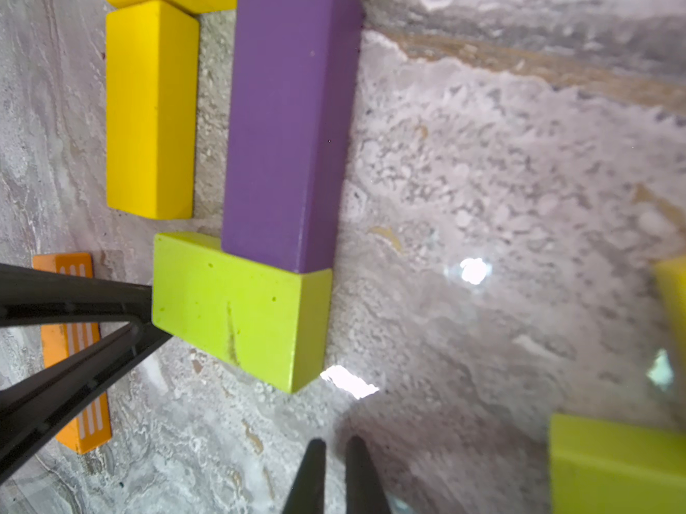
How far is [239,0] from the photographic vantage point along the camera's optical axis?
0.084m

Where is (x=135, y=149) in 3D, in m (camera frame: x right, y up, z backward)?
(-0.067, 0.032, -0.111)

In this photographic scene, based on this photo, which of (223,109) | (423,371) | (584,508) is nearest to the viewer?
(584,508)

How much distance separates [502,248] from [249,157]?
0.062 m

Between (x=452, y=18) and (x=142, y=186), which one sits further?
(x=142, y=186)

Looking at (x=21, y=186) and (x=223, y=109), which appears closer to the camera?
(x=223, y=109)

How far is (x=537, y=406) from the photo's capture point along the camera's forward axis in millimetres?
74

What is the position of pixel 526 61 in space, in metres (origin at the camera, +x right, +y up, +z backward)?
(0.036, 0.036, -0.070)

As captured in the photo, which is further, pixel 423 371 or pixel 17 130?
pixel 17 130

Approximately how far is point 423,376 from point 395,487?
0.077 ft

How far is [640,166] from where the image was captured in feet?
0.207

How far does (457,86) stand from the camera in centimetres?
7.6

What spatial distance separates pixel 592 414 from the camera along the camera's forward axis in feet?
0.228

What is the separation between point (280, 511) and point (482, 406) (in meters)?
0.048

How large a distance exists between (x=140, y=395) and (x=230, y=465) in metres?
0.058

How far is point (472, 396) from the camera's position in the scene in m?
0.081

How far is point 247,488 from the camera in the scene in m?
0.122

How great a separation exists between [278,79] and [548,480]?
0.101m

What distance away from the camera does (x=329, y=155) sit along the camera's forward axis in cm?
8.3

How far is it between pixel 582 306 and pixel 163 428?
0.512ft

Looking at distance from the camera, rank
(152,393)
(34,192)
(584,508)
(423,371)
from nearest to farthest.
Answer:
(584,508)
(423,371)
(152,393)
(34,192)

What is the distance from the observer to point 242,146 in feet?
0.289

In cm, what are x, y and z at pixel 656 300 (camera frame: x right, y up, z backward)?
(5.5, -0.7, -6.3)
